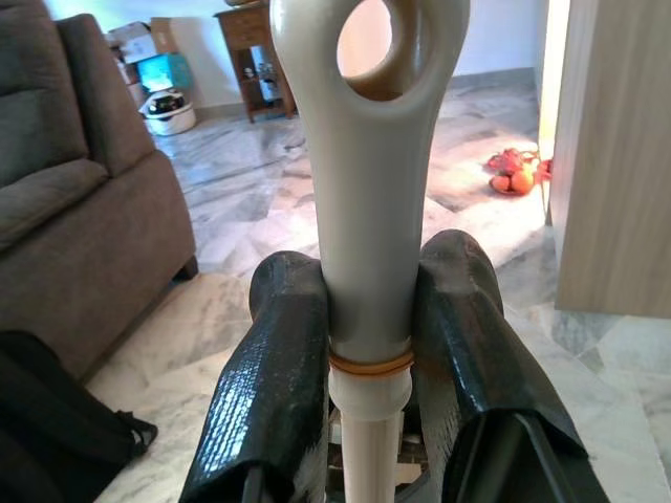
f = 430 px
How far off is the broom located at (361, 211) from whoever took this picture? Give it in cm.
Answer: 7.3cm
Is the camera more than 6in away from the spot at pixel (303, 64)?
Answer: no
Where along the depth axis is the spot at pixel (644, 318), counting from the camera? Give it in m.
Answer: 0.980m
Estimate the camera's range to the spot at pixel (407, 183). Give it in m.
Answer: 0.072m
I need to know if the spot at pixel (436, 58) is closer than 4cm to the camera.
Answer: no
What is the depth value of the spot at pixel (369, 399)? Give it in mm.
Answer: 102mm
